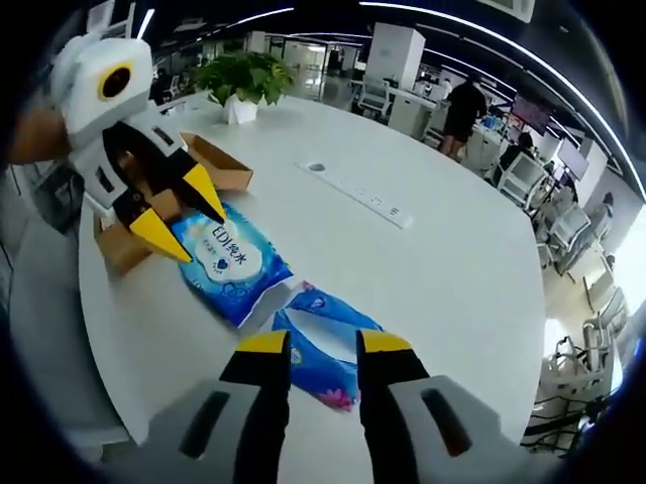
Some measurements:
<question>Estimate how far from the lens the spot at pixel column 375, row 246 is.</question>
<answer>0.351 meters.</answer>
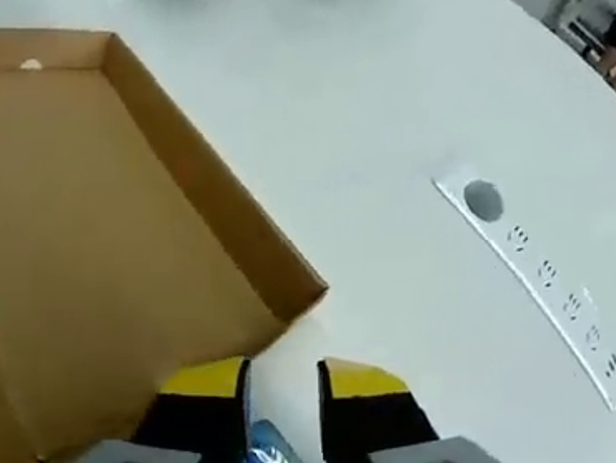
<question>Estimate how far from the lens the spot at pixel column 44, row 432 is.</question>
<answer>0.087 meters.</answer>
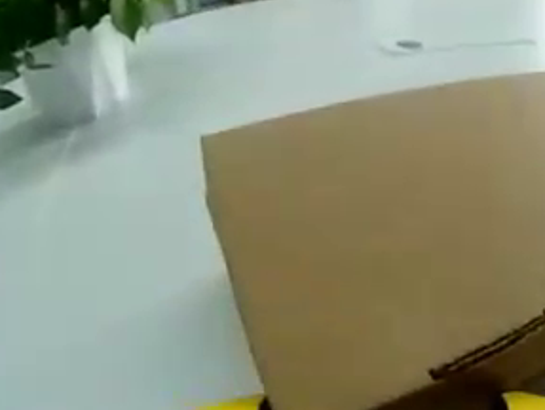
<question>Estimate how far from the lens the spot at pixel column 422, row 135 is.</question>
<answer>0.162 meters.</answer>
